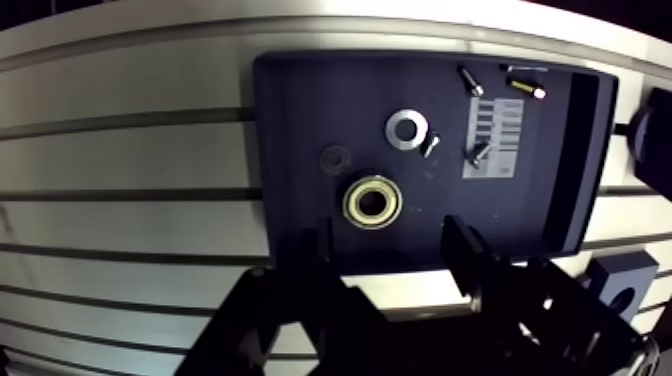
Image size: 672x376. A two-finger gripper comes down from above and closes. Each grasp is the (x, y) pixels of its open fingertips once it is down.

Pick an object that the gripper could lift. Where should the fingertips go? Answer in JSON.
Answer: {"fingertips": [[324, 210], [415, 183]]}

